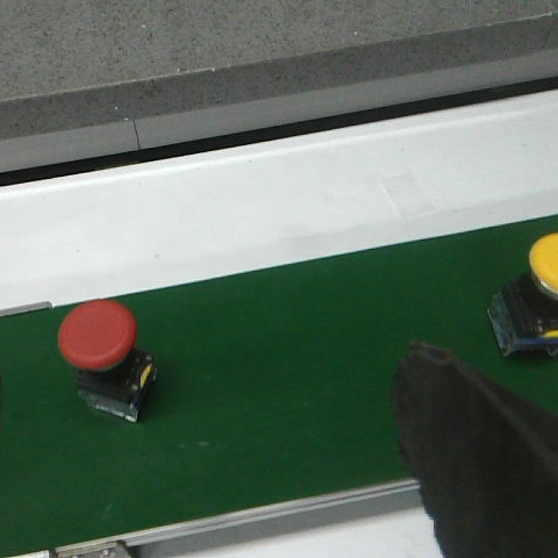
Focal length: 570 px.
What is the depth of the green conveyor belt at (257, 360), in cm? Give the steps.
Actual size ≈ 14.0 cm
Edges: (241, 274), (283, 500)
Size in pixels = √((283 - 241)² + (500 - 274)²) = 230 px
Distance from the camera = focal length · actual size / size in pixels = 570 · 14.0 / 230 = 34.7 cm
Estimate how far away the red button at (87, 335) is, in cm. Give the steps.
Actual size ≈ 3.8 cm
Edges: (58, 335), (135, 335)
Size in pixels = 135 - 58 = 77 px
Distance from the camera = focal length · actual size / size in pixels = 570 · 3.8 / 77 = 28.1 cm
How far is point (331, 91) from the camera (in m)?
0.53
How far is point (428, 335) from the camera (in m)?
0.34
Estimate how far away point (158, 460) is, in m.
0.31
